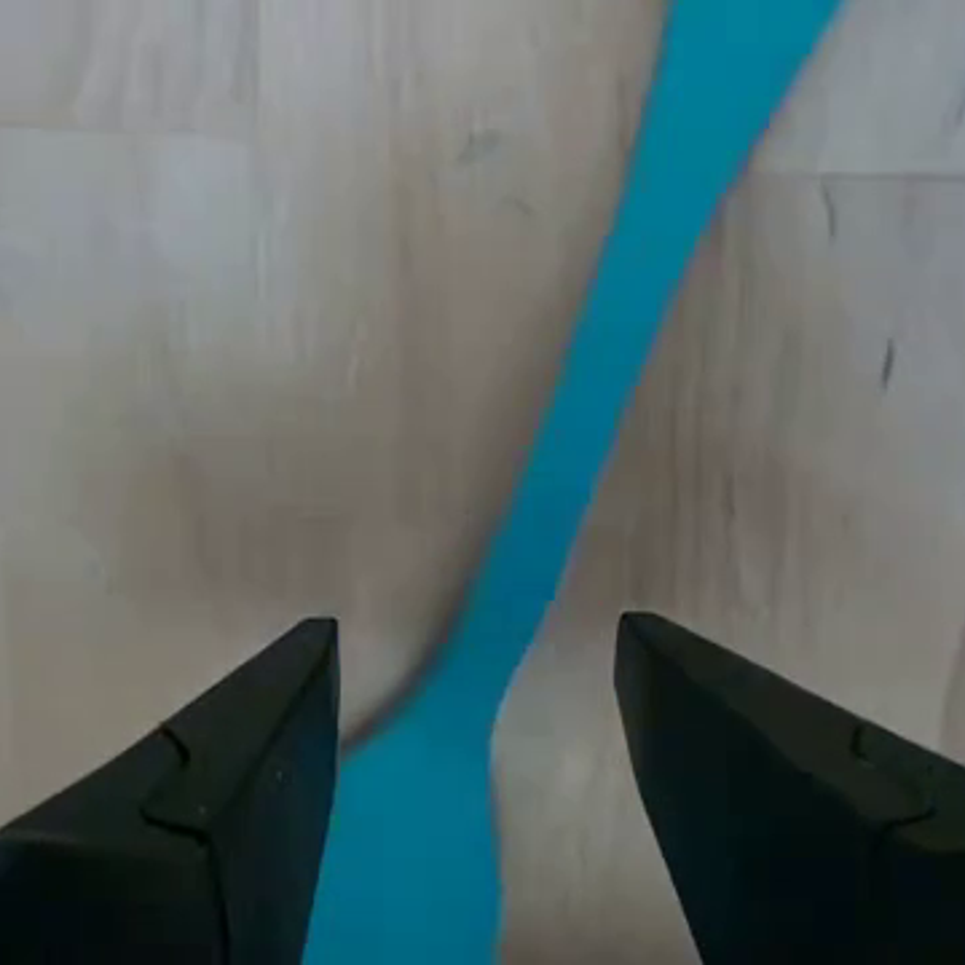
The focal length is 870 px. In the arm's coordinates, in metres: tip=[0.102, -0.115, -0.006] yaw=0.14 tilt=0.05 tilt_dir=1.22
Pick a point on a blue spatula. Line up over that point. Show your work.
Blue spatula: pixel (599, 432)
Spot straight below the gripper: (465, 621)
Offset right in the image ≈ 0.017 m
Offset up in the image ≈ 0.025 m
Image right, in the arm's axes = (cos(yaw), sin(yaw)) = (cos(0.14), sin(0.14)) = (0.990, 0.140)
Image up, in the arm's axes = (-sin(yaw), cos(yaw)) = (-0.140, 0.990)
Move = offset right * image right + offset up * image up = 0.017 * (0.990, 0.140) + 0.025 * (-0.140, 0.990) = (0.013, 0.027) m
New position = tip + move = (0.102, -0.115) + (0.013, 0.027) = (0.115, -0.088) m
Length of the move = sqrt(0.013^2 + 0.027^2) = 0.030 m
Lined up to begin with (within 0.02 m)? 0.030 >= 0.02, so no
